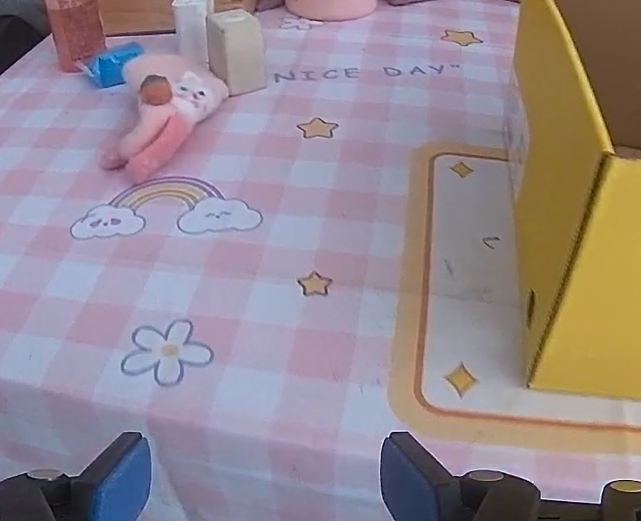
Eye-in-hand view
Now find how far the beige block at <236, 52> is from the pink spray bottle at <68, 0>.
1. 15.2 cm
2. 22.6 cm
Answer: 1.
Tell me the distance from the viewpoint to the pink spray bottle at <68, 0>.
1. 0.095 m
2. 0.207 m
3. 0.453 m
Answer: 3.
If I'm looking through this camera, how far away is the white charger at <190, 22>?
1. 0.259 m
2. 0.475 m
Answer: 2.
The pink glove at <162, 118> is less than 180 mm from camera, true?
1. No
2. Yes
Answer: 1.
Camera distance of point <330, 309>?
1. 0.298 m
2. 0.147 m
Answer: 1.
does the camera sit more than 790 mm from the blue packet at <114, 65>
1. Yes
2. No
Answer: 2.
